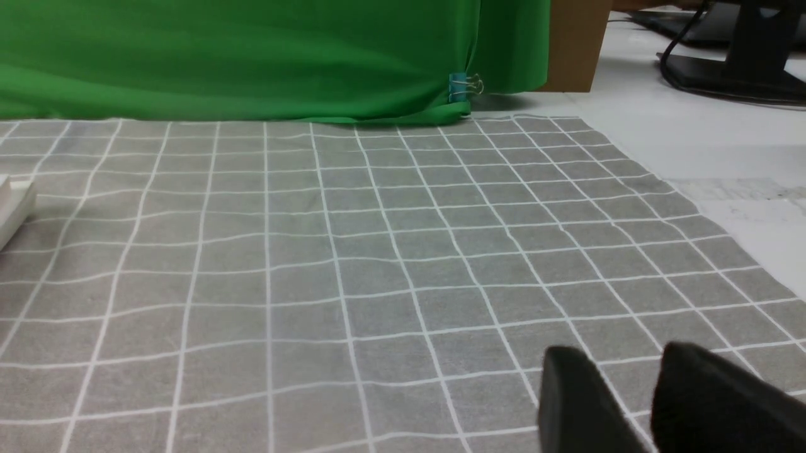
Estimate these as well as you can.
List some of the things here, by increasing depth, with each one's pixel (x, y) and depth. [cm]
- green cloth: [336, 61], 57.9 cm
- blue binder clip: [461, 85], 61.2 cm
- brown cardboard box: [577, 27], 68.5 cm
- black monitor stand: [759, 52], 74.3 cm

